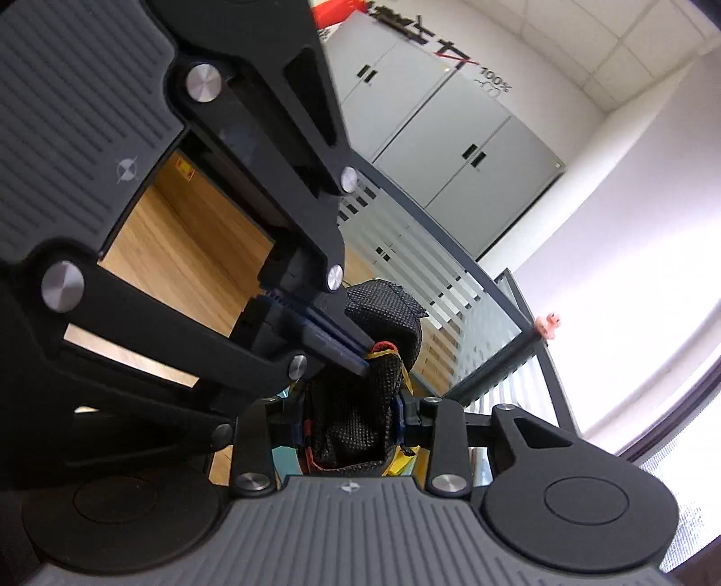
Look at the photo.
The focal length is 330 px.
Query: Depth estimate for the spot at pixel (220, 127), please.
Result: about 0.062 metres
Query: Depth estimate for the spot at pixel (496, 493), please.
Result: about 0.053 metres
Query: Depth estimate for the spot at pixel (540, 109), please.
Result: about 2.262 metres
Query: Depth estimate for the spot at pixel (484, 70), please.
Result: about 2.325 metres
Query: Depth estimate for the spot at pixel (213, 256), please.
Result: about 0.710 metres
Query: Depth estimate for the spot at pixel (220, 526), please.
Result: about 0.045 metres
